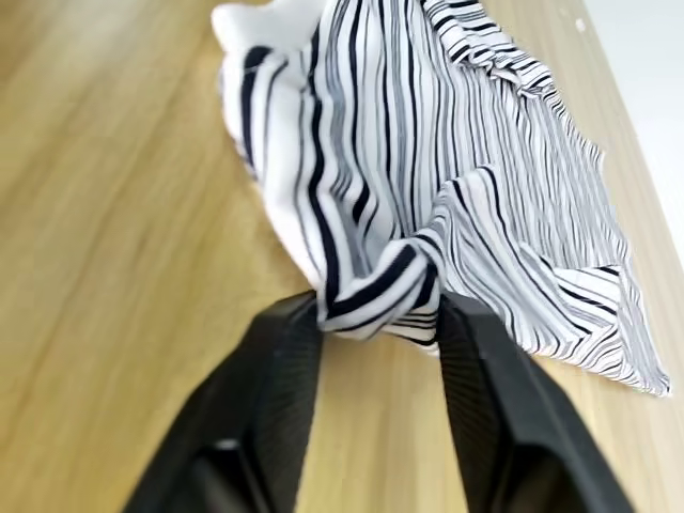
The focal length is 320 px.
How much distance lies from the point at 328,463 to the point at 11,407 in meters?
0.09

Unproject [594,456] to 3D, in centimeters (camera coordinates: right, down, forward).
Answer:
(3.8, 2.8, 5.0)

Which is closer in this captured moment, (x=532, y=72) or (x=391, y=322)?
(x=391, y=322)

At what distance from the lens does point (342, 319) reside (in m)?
0.09

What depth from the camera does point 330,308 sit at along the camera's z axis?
8.5 cm

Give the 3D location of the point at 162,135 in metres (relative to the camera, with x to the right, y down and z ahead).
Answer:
(-0.060, -0.045, 0.105)

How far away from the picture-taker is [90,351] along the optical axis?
8.1cm

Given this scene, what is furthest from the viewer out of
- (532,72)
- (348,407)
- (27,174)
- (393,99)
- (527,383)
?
(532,72)

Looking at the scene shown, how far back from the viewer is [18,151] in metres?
0.08

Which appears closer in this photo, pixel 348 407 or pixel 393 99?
pixel 348 407

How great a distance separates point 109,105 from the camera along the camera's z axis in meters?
0.10

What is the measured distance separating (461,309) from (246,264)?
0.225ft

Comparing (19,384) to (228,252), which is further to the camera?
(228,252)

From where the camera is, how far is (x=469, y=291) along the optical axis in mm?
155

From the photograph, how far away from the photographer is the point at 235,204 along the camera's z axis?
111 mm

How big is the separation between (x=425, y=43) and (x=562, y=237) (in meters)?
0.16

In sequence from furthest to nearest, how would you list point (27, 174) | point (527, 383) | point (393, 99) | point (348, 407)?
point (393, 99) > point (348, 407) > point (27, 174) > point (527, 383)

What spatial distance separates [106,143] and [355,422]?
12.0 cm

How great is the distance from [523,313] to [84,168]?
0.19 meters

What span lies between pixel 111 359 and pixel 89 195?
1.79 inches

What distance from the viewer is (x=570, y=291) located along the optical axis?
0.673ft

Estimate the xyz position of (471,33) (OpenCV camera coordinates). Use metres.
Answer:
(0.086, -0.170, 0.228)

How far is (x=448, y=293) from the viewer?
0.08 m
